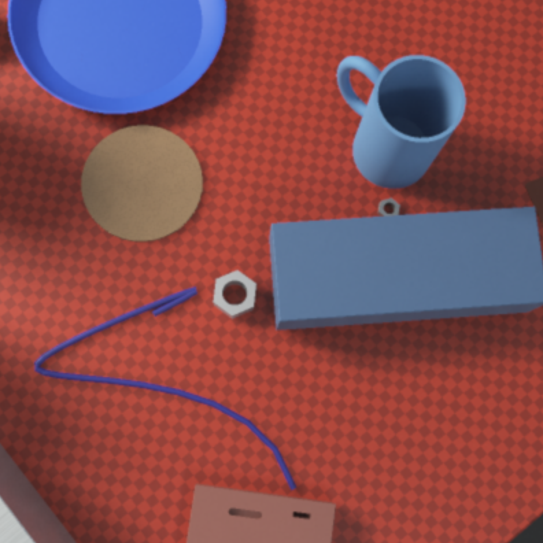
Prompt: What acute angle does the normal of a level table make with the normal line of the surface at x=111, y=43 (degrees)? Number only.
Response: 0

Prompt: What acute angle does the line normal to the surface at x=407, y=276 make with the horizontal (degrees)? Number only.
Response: 90

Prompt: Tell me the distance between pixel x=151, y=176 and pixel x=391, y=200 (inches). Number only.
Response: 7.9

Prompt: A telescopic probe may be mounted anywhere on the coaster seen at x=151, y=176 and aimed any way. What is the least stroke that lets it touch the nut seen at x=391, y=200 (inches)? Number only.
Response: 5.8

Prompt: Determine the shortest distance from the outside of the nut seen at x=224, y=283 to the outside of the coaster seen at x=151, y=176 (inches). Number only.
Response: 2.2

